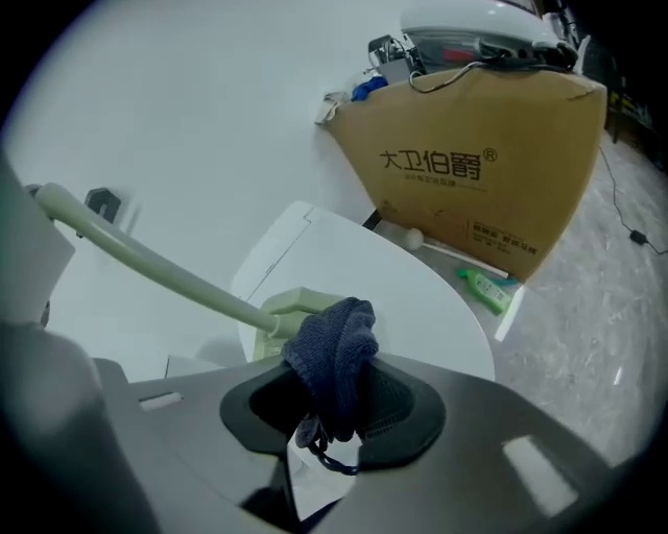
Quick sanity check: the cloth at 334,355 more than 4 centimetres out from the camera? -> Yes.
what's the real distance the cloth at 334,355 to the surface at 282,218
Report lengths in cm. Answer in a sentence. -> Between the cloth at 334,355 and the surface at 282,218, the distance is 52.5 centimetres.
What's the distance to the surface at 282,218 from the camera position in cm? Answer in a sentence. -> The z-distance from the camera to the surface at 282,218 is 52.0 centimetres.
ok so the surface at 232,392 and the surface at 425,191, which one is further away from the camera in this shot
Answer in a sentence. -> Between the surface at 232,392 and the surface at 425,191, the object deeper in the scene is the surface at 425,191.
